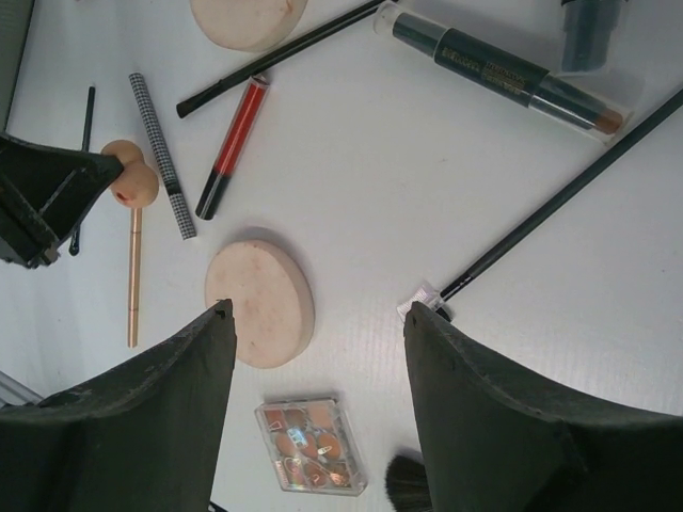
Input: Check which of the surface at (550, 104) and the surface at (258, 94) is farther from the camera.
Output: the surface at (258, 94)
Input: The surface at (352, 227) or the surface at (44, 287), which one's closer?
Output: the surface at (352, 227)
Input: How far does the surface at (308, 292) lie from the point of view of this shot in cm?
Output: ~29.5 cm
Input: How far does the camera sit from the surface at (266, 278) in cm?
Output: ~29.8 cm
